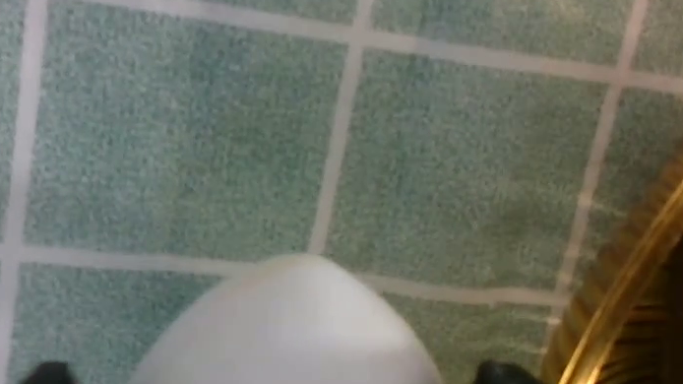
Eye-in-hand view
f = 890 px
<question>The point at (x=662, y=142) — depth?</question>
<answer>0.163m</answer>
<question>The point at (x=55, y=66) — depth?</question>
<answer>0.129m</answer>
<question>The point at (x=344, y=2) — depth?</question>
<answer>0.140m</answer>
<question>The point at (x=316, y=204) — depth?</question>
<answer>0.147m</answer>
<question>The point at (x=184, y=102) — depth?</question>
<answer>0.136m</answer>
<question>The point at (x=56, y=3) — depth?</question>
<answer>0.127m</answer>
